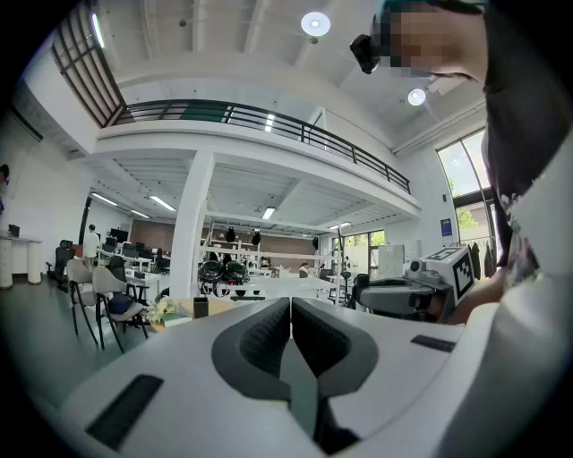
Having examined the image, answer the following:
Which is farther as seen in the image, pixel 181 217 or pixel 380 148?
pixel 380 148

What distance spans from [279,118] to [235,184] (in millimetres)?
1663

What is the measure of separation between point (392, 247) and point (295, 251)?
4.192 m

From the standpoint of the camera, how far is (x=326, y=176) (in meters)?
2.014

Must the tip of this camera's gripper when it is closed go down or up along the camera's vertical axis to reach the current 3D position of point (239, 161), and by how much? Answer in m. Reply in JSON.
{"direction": "up", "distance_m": 1.008}

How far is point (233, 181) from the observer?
2673mm

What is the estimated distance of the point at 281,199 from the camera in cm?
332.7

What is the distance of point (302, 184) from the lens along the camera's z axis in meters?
2.454

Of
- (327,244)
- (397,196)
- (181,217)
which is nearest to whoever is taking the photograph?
(181,217)

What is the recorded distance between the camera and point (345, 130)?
3.081 meters

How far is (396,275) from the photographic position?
3.377 m

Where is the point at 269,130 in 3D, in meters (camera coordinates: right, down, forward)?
(-0.347, -1.810, 2.108)

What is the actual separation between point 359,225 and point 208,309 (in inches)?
235.76

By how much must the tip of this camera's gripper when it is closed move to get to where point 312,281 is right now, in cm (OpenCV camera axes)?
(41.0, 82.1, 208.0)

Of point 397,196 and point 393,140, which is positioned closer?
point 397,196

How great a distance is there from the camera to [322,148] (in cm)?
240.3

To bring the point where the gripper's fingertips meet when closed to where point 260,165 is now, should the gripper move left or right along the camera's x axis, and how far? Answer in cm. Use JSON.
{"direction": "left", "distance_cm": 39.6}

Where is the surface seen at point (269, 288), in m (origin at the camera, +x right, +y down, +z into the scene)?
(-0.230, 0.738, 1.611)

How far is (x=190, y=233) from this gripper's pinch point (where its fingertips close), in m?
1.591

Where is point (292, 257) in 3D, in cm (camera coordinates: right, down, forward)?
(5.3, 35.9, 174.8)

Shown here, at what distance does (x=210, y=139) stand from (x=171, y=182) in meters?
2.101

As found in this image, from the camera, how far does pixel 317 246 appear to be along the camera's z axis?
8.381 feet

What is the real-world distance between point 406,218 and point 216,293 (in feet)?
17.225

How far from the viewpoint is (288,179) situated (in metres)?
2.555

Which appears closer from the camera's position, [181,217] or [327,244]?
[181,217]

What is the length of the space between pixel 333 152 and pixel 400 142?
334.5 centimetres

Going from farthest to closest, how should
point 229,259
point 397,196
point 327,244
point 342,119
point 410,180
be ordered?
point 327,244 → point 410,180 → point 342,119 → point 397,196 → point 229,259
